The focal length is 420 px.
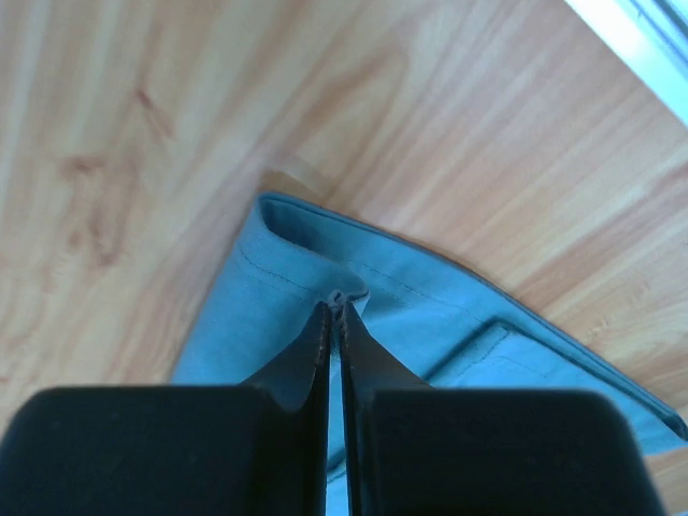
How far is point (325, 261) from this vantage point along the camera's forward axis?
15.5 cm

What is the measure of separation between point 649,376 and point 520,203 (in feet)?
0.456

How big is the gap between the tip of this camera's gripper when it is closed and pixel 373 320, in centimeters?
4.2

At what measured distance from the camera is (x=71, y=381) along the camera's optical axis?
0.233m

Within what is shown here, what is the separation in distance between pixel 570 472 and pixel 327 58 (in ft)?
0.431

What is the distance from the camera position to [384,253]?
17.0 cm

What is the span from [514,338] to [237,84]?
0.157 m

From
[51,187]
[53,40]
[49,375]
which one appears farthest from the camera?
[49,375]

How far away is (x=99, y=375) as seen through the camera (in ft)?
0.752

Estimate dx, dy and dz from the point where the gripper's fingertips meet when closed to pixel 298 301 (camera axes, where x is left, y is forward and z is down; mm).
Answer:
(15, 16, -2)

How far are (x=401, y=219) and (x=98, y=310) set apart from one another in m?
0.152

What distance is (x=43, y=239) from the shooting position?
0.177 meters

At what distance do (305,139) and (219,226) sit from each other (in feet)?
0.172

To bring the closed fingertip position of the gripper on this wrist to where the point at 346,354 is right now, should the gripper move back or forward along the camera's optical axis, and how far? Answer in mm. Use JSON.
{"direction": "back", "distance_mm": 51}

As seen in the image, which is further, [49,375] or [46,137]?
[49,375]

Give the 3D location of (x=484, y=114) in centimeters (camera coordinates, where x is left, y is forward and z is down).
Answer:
(-5.0, 14.2, -4.9)

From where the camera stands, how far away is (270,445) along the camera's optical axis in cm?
3.5

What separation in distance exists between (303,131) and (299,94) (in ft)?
0.042

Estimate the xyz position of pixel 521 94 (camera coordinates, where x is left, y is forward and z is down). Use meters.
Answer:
(-0.061, 0.138, -0.054)

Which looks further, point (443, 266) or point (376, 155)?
point (443, 266)

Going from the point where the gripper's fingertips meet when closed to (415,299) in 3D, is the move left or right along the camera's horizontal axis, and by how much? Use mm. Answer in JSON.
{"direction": "right", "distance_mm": 34}

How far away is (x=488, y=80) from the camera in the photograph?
135 mm

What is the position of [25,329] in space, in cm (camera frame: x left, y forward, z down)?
(16.0, 21.0, 3.7)

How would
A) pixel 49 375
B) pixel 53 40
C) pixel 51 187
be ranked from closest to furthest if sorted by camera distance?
pixel 53 40 < pixel 51 187 < pixel 49 375

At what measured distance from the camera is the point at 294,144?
0.150m

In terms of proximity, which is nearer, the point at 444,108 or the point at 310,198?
the point at 444,108

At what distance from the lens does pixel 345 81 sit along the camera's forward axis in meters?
0.137
